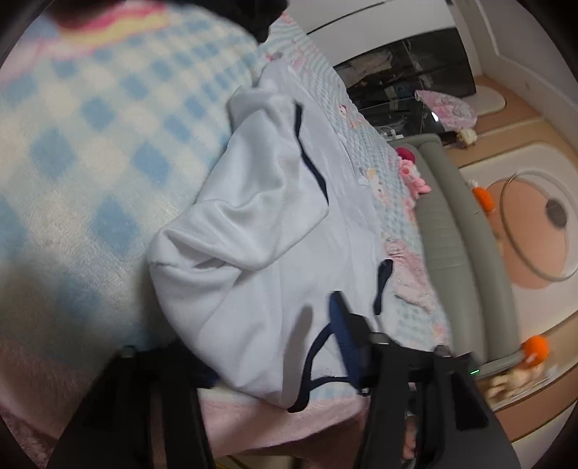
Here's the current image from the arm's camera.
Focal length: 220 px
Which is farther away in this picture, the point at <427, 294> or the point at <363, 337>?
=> the point at <427, 294>
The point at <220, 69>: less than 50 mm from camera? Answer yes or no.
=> no
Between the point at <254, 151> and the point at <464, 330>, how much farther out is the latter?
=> 523 mm
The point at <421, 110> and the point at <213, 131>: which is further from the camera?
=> the point at <421, 110>
